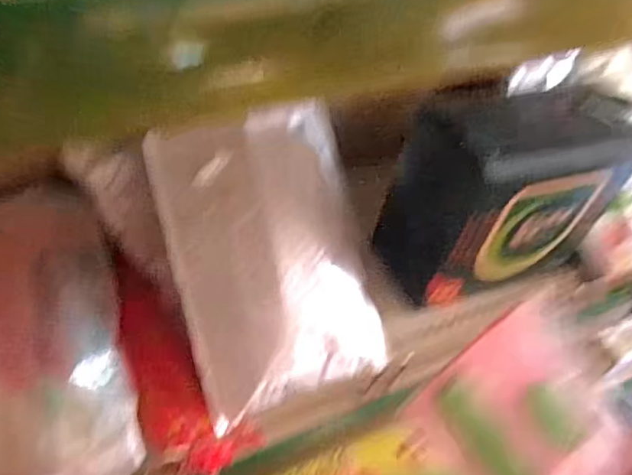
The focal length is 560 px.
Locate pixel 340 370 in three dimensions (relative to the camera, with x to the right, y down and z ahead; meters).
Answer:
(0.020, 0.117, 0.489)

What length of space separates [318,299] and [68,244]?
0.21m

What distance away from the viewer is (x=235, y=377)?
443 mm

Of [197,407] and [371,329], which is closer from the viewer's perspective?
[197,407]

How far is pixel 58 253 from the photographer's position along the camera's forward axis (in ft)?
1.45

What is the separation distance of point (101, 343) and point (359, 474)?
0.33 metres

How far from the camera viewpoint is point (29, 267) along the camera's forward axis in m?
0.42

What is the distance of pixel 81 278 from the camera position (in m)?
0.44

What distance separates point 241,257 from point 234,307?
0.04 metres

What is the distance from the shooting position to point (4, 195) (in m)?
0.44

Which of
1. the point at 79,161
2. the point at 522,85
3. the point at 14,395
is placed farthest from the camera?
the point at 522,85

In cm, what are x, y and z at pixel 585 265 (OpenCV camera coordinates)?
(29.8, 3.3, 65.5)

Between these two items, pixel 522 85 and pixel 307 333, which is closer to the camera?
pixel 307 333

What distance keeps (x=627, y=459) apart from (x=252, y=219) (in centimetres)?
30.2

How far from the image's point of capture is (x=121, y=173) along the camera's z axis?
1.595 ft

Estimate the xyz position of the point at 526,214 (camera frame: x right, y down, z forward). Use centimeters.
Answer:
(18.8, -2.0, 52.7)

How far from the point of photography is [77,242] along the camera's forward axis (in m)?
0.46

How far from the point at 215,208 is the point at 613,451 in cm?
31.5

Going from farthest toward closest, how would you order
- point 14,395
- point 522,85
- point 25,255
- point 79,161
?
1. point 522,85
2. point 79,161
3. point 25,255
4. point 14,395

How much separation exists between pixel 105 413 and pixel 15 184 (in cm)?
20.8

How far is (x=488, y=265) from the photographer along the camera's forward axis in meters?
0.56

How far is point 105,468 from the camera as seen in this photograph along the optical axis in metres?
0.36

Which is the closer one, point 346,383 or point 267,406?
point 267,406
